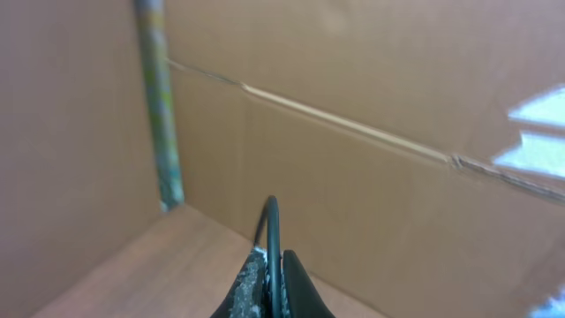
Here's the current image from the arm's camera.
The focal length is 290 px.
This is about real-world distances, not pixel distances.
Q1. Tell me the distance between the point at (378,223) and the point at (17,41).
A1. Between the point at (378,223) and the point at (17,41), the distance is 66.2cm.

Q2. What's the distance from my viewpoint to the point at (125,199)?
A2. The point at (125,199) is at a depth of 69.8cm.

Q3. Can you tell how far the point at (337,144) is from the camera?
A3. Measured from the camera, the point at (337,144) is 51.1cm away.

Q4. Can you tell if the point at (90,153) is closer to the camera than the point at (525,217)?
A4. No.

Q5. Now find how far the point at (90,153) is from the point at (525,217).
A5. In the real scene, the point at (525,217) and the point at (90,153) are separated by 76.6cm, point to point.

Q6. Out of the point at (378,223) and the point at (450,154), which is closer in?
A6. The nearer to the camera, of the point at (378,223) and the point at (450,154), is the point at (450,154).

Q7. Please report the distance between the lens and the point at (17,41).
A7. In camera coordinates, the point at (17,41) has a depth of 41.8cm.

